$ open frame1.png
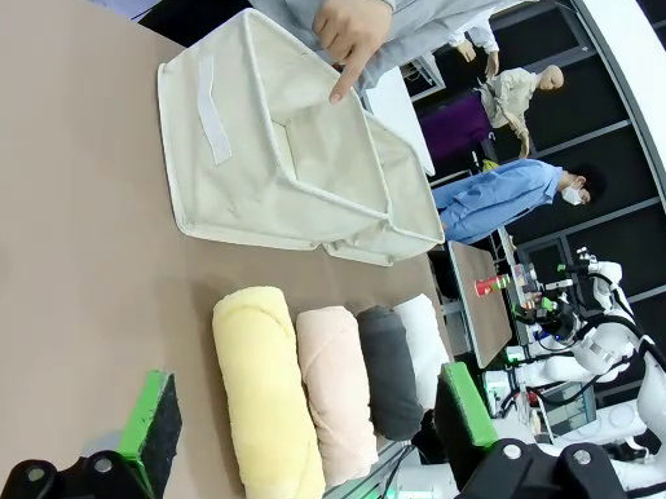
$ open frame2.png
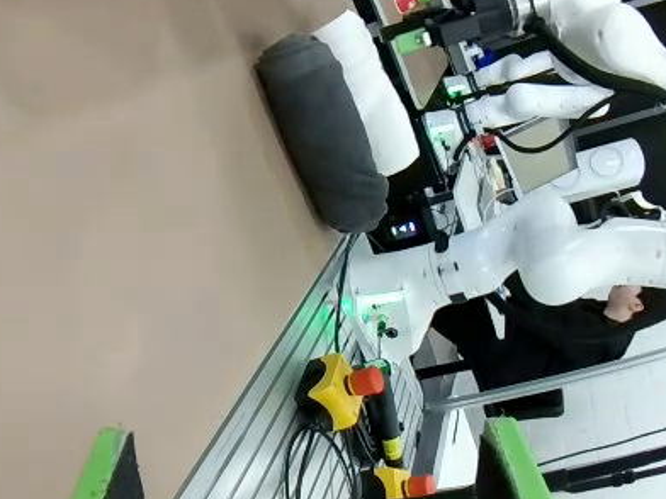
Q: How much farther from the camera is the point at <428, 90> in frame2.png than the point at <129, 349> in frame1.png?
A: 1.98 m
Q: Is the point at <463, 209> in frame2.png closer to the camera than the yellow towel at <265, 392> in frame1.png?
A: nope
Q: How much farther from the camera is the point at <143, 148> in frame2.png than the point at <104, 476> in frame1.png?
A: 0.31 m
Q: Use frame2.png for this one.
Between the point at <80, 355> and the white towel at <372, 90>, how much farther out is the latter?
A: 0.45 m
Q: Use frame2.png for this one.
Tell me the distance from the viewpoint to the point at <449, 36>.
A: 0.71 m
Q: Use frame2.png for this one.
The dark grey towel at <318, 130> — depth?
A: 0.59 m
